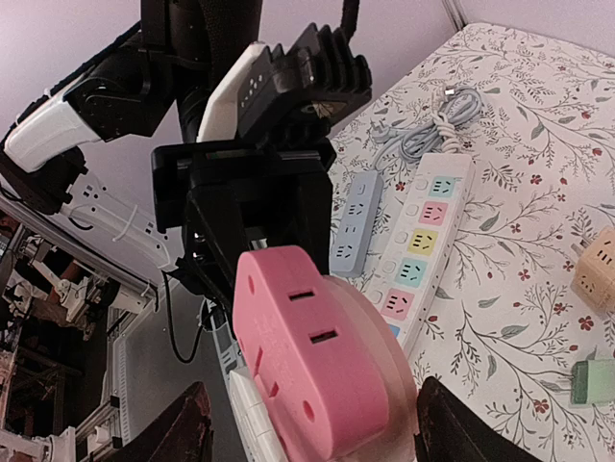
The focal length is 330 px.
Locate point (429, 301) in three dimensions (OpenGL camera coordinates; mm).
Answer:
(140, -84, -358)

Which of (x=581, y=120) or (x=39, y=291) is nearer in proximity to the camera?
(x=581, y=120)

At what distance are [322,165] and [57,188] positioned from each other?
14.32 inches

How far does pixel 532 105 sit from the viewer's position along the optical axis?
1.341ft

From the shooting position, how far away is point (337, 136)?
2.164ft

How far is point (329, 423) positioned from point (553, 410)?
31.4 centimetres

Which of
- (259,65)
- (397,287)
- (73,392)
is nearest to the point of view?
(259,65)

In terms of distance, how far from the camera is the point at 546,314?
27.7cm

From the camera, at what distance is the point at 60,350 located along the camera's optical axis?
2802mm

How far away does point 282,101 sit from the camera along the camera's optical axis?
0.094 m

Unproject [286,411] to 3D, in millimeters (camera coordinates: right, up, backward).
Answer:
(-6, -51, -83)

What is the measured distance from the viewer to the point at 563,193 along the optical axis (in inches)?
12.70

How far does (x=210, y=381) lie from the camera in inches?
19.91

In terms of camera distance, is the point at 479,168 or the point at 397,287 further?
the point at 479,168

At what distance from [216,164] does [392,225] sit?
356 mm

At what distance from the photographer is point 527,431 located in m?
0.228

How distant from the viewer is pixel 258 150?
16.0 centimetres

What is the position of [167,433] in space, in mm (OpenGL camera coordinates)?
(-34, -49, -64)

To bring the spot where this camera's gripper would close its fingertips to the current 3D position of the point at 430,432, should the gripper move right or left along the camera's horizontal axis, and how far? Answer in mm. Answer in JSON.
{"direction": "right", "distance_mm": 35}

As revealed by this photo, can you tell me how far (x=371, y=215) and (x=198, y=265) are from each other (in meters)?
0.340

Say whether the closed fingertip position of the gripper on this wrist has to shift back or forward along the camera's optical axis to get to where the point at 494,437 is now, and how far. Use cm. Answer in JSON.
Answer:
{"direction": "back", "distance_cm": 3.8}

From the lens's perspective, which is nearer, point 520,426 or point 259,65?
point 259,65

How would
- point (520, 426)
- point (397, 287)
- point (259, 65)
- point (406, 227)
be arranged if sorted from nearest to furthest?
1. point (259, 65)
2. point (520, 426)
3. point (397, 287)
4. point (406, 227)

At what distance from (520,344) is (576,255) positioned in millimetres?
120

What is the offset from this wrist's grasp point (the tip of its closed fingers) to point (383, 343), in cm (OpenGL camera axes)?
(2.3, 1.6, -0.6)

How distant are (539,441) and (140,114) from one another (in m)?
0.442

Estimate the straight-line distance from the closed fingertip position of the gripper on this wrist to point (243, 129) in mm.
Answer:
97
